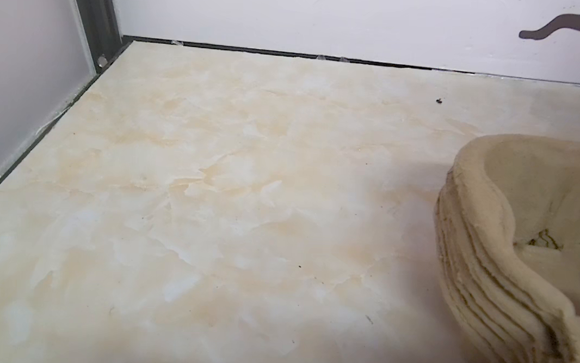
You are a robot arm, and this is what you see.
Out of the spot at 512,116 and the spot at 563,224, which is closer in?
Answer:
the spot at 563,224
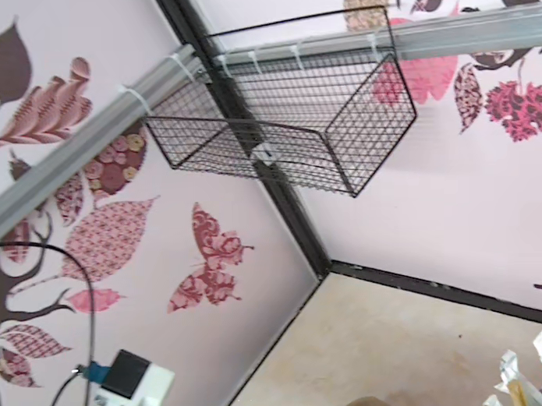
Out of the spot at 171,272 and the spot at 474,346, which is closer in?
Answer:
the spot at 474,346
